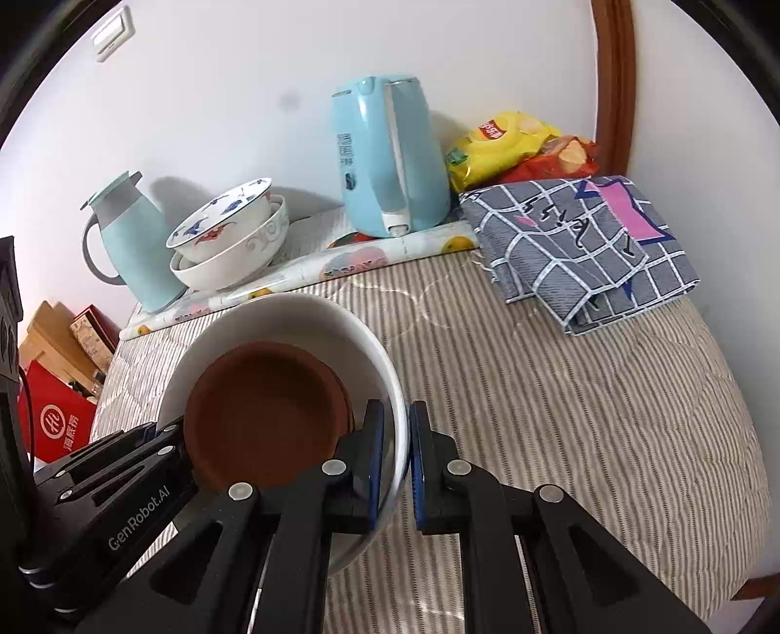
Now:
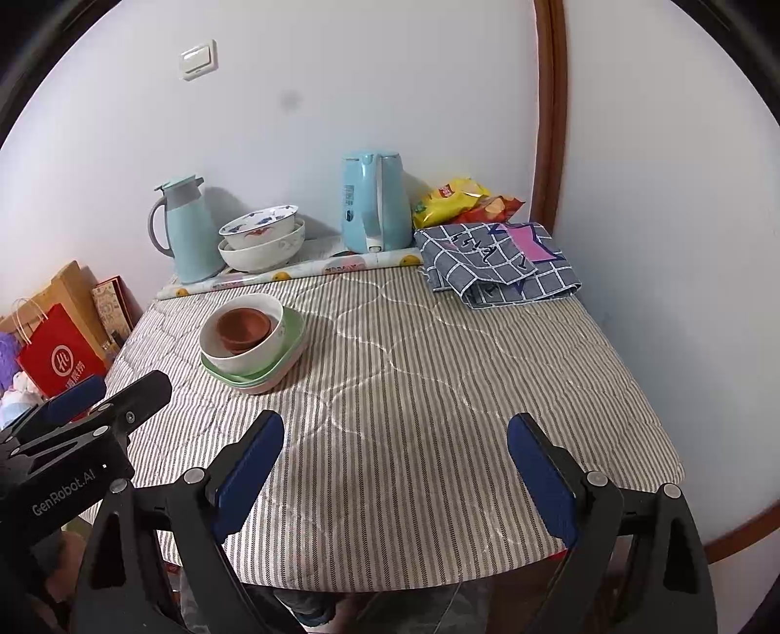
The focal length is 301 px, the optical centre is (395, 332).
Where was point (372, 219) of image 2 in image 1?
[389, 185]
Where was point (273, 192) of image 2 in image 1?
[242, 166]
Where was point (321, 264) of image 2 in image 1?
[317, 265]
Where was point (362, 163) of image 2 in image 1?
[359, 94]
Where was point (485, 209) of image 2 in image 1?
[560, 158]
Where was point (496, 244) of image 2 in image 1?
[588, 215]
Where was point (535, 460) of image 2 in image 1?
on the gripper
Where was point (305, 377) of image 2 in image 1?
hidden
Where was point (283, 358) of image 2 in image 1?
hidden
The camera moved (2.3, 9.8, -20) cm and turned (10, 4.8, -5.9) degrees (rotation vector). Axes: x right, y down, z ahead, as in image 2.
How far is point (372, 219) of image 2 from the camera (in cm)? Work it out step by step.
Match in image 1: (389, 185)
Lens distortion: too large to triangulate
Estimated depth ≈ 48.6 cm
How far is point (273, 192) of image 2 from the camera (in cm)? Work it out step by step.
Match in image 1: (242, 166)
Lens distortion: too large to triangulate
Estimated depth ≈ 61.1 cm
